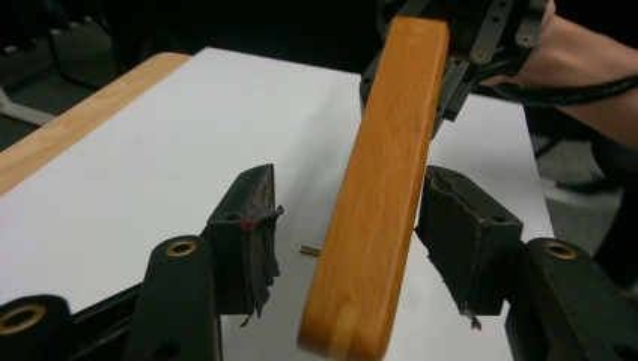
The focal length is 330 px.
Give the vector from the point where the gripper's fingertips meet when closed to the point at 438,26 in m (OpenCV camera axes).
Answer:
(0.033, -0.062, 0.001)

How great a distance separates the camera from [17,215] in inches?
11.31

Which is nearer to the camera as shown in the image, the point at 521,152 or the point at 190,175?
the point at 190,175

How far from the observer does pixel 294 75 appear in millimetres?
496

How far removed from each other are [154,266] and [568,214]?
4.582 ft

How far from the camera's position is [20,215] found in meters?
0.29

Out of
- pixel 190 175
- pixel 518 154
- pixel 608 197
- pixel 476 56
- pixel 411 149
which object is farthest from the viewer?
pixel 608 197

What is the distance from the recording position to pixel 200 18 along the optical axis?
121.0 cm

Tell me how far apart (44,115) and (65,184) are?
143.4 centimetres

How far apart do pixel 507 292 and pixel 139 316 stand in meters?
0.07

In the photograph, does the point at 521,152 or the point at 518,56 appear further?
the point at 521,152

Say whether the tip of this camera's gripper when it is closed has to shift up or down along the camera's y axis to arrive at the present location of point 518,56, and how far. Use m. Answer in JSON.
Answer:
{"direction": "up", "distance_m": 0.070}

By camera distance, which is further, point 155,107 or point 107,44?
point 107,44

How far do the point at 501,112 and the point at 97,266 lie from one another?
500 mm

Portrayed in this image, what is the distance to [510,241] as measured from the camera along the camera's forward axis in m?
0.07

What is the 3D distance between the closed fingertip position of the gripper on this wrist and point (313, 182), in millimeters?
223

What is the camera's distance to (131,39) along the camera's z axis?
1.33 m

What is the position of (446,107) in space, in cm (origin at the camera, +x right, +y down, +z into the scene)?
(5.9, -3.4, 15.3)

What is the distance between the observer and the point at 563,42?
23.8 cm

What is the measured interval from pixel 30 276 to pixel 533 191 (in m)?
0.46

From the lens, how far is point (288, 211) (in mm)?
307

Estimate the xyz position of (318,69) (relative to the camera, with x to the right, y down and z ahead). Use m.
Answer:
(-0.002, -0.176, 0.517)

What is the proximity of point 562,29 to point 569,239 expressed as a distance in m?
1.08

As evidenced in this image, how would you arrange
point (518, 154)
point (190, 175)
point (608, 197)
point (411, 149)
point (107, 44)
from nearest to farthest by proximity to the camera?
point (411, 149) → point (190, 175) → point (518, 154) → point (608, 197) → point (107, 44)

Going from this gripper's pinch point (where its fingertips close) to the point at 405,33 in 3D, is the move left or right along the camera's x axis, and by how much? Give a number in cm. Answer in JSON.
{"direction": "right", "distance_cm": 2.2}

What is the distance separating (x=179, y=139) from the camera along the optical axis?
37.4 centimetres

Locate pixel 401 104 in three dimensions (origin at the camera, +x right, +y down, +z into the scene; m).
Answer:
(0.026, -0.025, 0.106)
